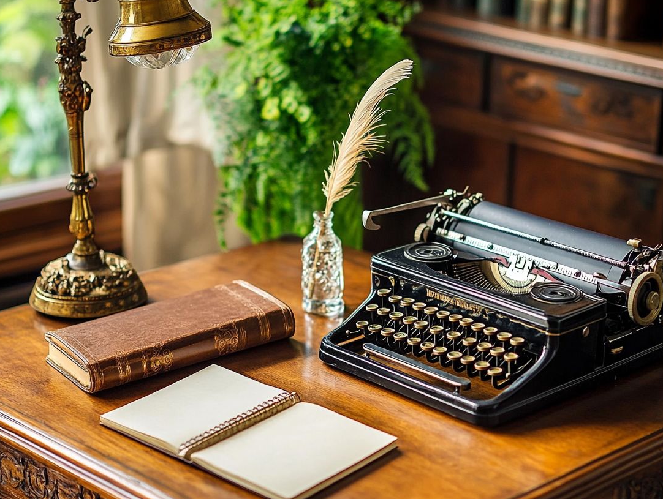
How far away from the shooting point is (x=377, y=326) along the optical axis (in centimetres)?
182

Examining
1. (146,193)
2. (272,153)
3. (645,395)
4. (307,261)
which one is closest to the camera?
(645,395)

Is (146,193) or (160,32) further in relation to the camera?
(146,193)

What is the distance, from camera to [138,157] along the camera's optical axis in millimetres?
3114

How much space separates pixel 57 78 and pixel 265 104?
0.81 meters

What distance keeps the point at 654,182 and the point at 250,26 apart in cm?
115

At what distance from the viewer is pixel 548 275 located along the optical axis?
1.77 metres

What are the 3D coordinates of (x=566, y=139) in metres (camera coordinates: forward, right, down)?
(3.00, 0.66, -0.31)

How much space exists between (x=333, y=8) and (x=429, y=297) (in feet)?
3.44

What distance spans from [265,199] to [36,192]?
2.50 feet

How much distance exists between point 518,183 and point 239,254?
1152 millimetres

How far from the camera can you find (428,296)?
5.87 ft

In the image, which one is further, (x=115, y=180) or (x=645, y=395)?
(x=115, y=180)

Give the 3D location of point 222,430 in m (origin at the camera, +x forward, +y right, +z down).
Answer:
(1.56, -0.16, 0.27)

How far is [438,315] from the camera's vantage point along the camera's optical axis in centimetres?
176

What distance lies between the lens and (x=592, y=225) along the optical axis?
3045 millimetres

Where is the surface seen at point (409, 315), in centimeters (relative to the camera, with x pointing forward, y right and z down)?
(183, 13, 11)

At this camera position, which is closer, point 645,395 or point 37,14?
point 645,395

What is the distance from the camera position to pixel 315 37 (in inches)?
99.6

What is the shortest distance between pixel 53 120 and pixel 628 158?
64.0 inches

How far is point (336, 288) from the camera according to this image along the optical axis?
2027 millimetres

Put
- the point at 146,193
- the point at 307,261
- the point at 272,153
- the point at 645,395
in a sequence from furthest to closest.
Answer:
the point at 146,193 → the point at 272,153 → the point at 307,261 → the point at 645,395

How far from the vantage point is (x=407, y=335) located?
1.79 meters
